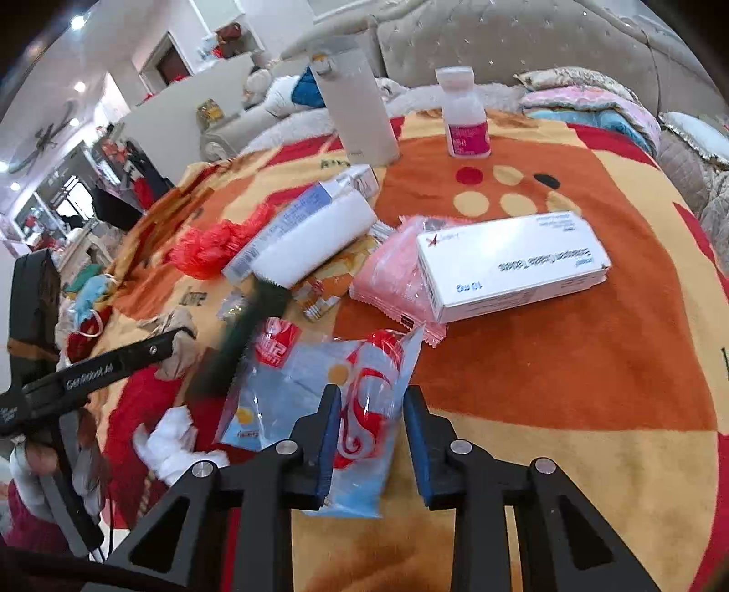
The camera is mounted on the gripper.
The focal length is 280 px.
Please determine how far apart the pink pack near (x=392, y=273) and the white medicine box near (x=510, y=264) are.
67 millimetres

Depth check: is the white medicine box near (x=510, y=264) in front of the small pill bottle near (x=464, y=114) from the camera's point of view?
yes

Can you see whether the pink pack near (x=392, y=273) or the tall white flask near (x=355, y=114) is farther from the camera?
the tall white flask

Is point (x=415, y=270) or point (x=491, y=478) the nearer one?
point (x=491, y=478)

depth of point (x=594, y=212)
159 millimetres

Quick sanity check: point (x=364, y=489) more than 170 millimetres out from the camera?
no

